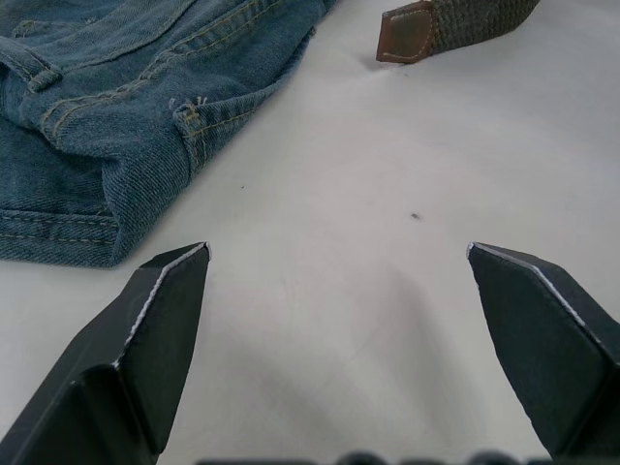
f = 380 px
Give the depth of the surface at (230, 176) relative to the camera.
Roughly 6.3 inches.
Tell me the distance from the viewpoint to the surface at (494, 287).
Depth: 3.5 inches.
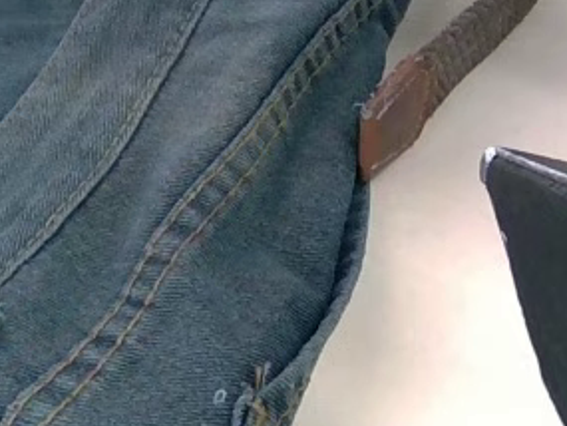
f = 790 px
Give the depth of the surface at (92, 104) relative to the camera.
Roughly 9.0 inches.
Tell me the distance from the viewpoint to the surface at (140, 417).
Depth: 6.6 inches.
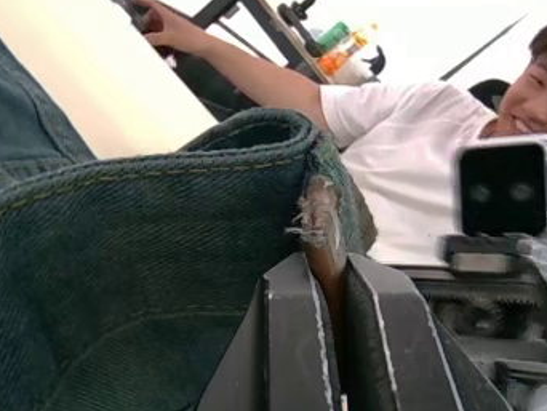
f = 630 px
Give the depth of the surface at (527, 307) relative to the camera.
Roughly 8.7 inches.
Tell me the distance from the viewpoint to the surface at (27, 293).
Depth: 4.3 inches.
